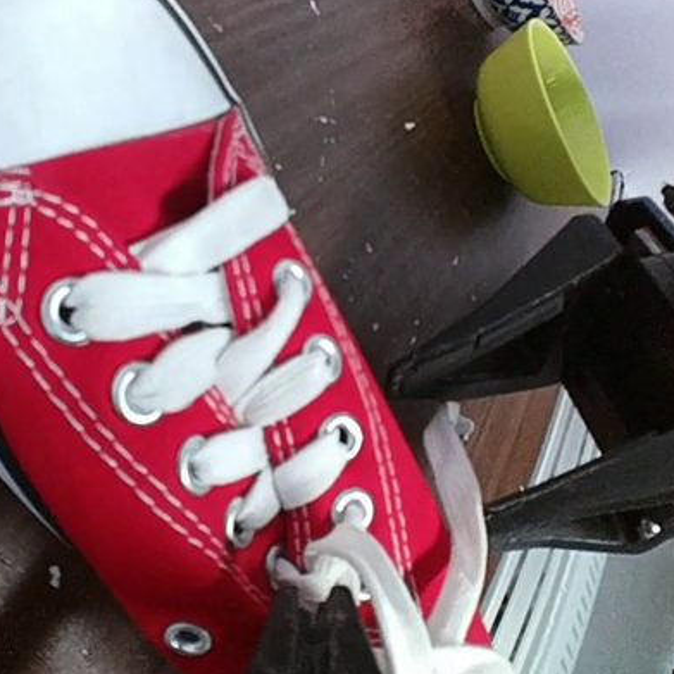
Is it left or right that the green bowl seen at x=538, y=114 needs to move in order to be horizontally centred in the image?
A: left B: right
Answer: A
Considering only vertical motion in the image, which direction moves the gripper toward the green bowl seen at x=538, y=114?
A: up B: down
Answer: A
